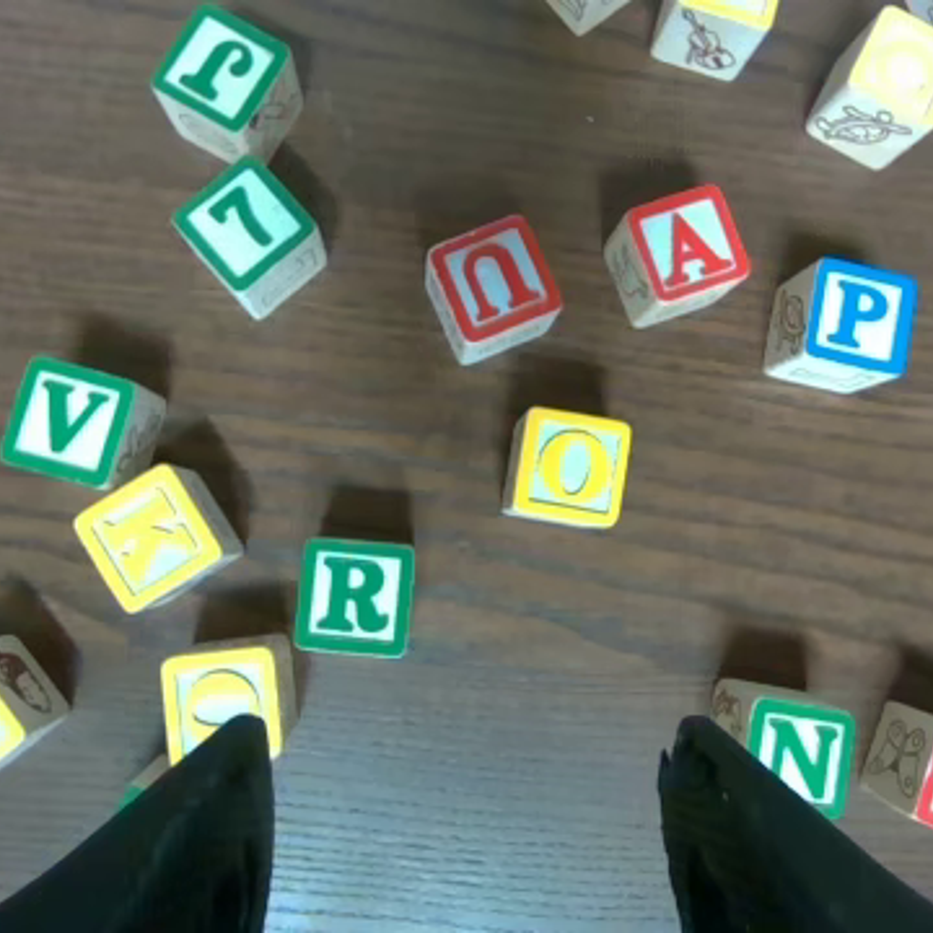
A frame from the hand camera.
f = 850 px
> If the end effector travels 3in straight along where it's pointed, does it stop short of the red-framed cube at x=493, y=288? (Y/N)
Y
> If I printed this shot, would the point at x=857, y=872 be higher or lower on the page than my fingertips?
The point at x=857, y=872 is lower in the shot.
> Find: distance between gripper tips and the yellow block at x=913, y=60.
Distance is 25.6cm.
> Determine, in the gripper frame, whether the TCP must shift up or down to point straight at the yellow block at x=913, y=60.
Shift up.
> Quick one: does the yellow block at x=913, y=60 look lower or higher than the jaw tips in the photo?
The yellow block at x=913, y=60 is higher in the photo.
